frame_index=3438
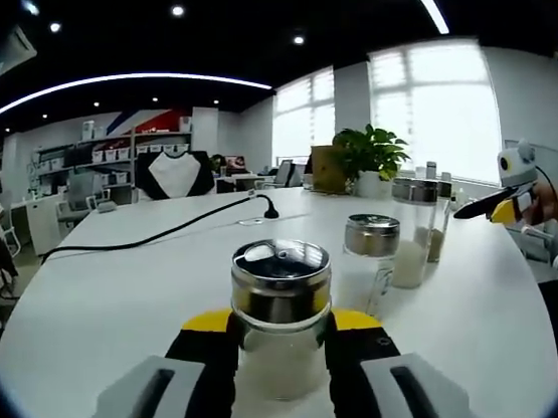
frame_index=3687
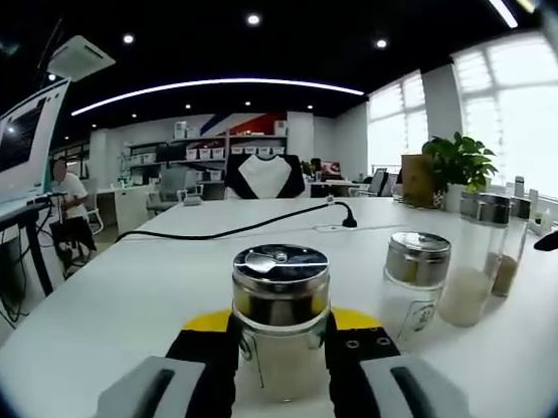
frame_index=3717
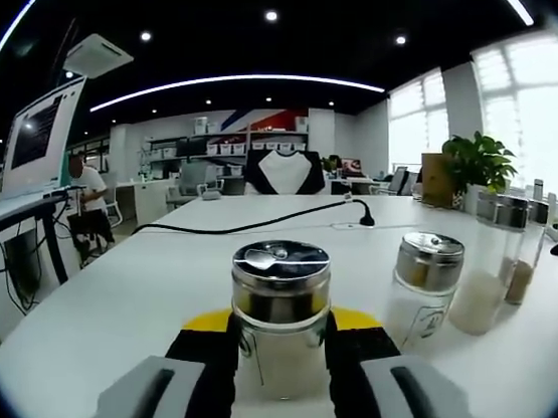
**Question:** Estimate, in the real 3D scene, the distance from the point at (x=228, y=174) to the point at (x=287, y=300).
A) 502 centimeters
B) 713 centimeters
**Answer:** A) 502 centimeters

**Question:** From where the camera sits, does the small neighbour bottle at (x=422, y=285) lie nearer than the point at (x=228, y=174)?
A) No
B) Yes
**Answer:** B) Yes

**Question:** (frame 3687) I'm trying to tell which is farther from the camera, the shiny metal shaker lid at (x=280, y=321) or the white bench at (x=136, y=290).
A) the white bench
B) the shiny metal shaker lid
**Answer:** A) the white bench

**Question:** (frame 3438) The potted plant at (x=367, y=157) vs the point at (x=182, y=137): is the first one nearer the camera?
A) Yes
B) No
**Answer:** A) Yes

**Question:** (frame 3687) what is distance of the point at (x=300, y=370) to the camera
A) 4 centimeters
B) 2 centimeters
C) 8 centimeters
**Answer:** C) 8 centimeters

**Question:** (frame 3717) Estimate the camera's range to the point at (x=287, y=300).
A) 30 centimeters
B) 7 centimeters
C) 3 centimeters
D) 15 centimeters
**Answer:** B) 7 centimeters

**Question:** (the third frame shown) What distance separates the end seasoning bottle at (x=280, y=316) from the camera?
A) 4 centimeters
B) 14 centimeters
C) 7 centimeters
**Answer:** C) 7 centimeters

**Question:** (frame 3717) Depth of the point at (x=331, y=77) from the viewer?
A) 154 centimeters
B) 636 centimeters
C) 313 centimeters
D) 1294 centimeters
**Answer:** C) 313 centimeters

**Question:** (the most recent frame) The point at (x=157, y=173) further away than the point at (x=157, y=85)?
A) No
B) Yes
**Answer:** B) Yes

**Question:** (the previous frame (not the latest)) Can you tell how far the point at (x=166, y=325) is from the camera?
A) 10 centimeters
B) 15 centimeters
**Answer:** B) 15 centimeters

